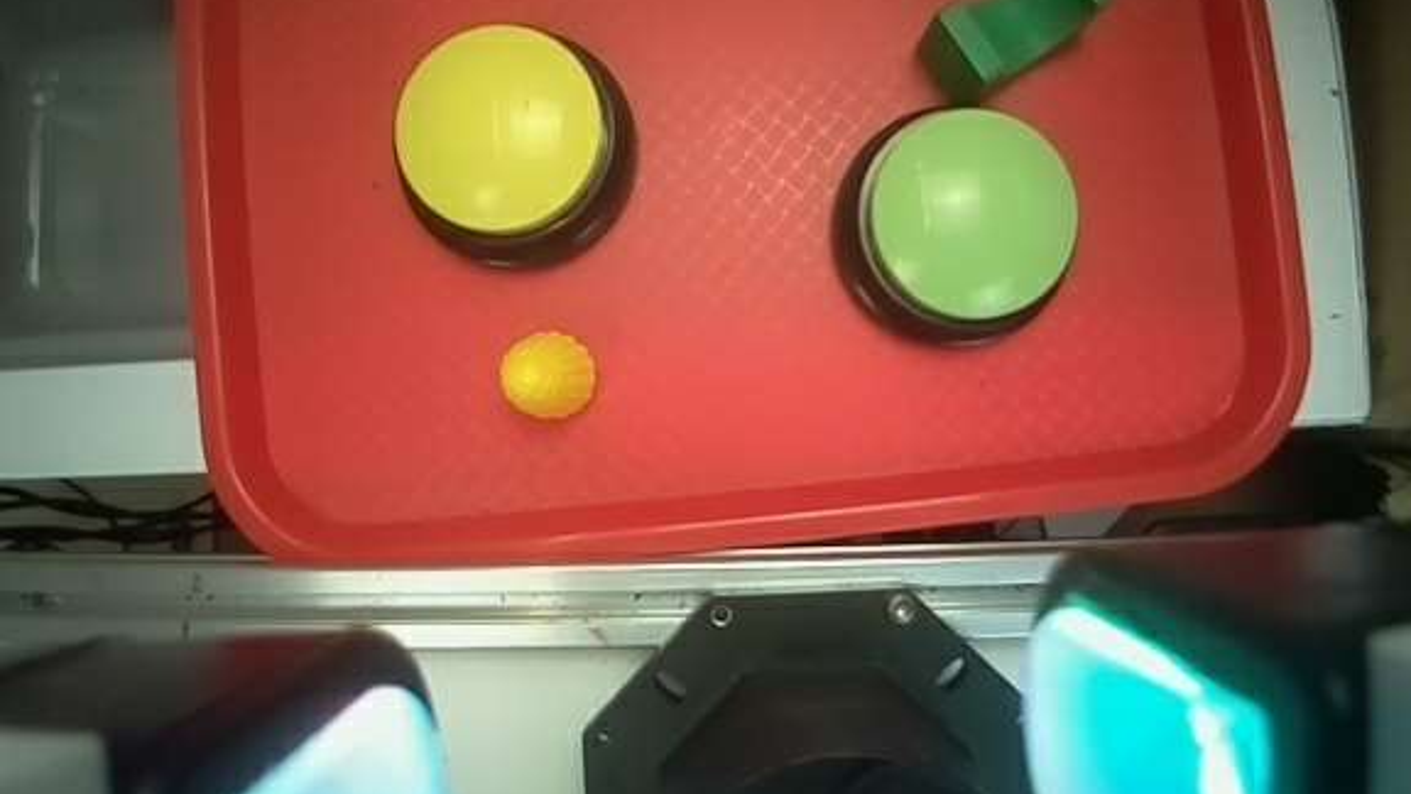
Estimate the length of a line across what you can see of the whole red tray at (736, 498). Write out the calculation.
Real size: about 41.7 cm
Edge pixels: (184, 182), (1283, 149)
Apparent size = sqrt((1283 - 184)^2 + (182 - 149)^2) = 1099 px
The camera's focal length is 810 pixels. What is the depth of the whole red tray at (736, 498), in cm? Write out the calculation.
Depth = focal length * real size / apparent size = 810 * 41.7 / 1099 = 30.7 cm
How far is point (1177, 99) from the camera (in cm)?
30.9
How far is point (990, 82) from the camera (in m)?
0.28
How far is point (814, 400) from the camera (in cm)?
30.2
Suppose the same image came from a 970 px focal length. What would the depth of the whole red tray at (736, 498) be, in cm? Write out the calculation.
Depth = focal length * real size / apparent size = 970 * 41.7 / 1099 = 36.8 cm
